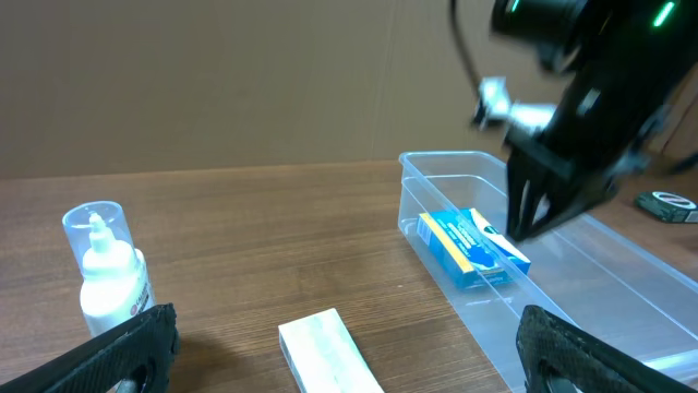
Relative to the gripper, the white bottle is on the left.
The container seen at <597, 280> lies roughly 32.7 cm from the fingertips.
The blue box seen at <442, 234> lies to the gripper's right.
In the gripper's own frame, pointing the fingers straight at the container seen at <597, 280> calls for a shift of 22.9 cm right and 13.9 cm down.
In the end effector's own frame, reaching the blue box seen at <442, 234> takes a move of 9.4 cm right, 11.9 cm down and 23.6 cm forward.
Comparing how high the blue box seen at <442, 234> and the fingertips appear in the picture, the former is higher.
